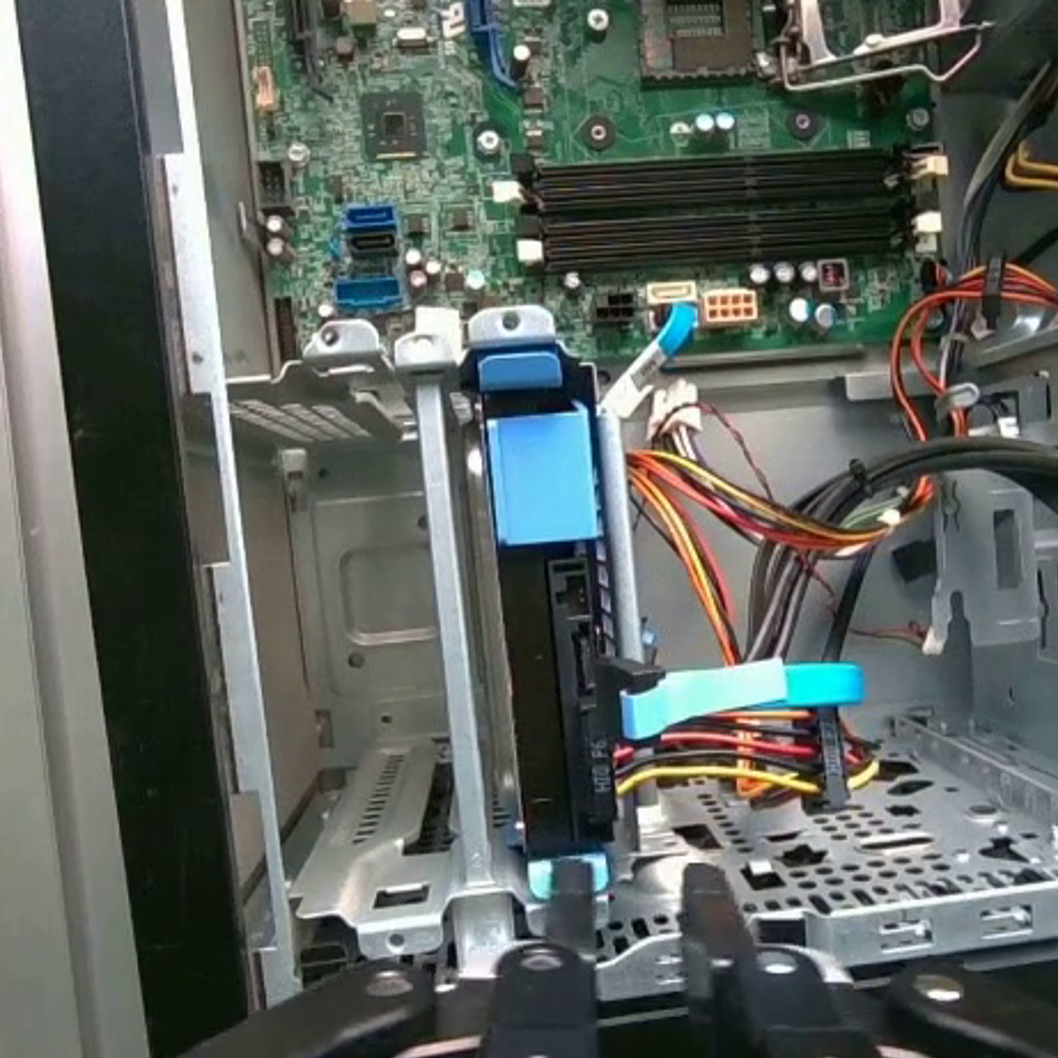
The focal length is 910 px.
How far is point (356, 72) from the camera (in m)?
0.321
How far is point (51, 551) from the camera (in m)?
0.334
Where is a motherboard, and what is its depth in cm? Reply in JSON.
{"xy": [602, 161], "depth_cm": 32.8}
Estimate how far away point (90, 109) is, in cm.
16.2
